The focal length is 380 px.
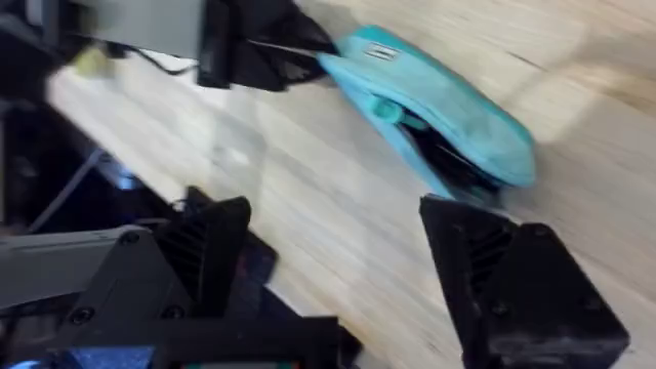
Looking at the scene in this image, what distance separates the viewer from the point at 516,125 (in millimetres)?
351

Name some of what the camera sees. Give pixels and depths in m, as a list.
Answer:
- bag [441,103]: 0.319 m

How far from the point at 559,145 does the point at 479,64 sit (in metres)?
0.108

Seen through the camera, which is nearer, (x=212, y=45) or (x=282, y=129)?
(x=212, y=45)

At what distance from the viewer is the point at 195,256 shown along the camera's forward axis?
14.1cm

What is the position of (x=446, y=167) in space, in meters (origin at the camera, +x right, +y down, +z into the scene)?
(0.110, -0.011, 0.364)

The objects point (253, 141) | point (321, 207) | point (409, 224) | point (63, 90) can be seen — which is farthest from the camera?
point (63, 90)

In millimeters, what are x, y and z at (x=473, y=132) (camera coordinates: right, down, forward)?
(115, -38, 307)

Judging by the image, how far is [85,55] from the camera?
64.5cm

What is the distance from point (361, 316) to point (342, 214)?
14.5cm

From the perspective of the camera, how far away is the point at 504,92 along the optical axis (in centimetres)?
36.5

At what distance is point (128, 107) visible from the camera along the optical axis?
67.6cm

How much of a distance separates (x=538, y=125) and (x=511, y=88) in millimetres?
43

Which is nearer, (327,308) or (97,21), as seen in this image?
(97,21)

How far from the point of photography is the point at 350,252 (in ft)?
1.645

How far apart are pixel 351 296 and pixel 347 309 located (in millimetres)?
21

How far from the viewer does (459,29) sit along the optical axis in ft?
1.219

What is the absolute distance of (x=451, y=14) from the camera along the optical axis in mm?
372
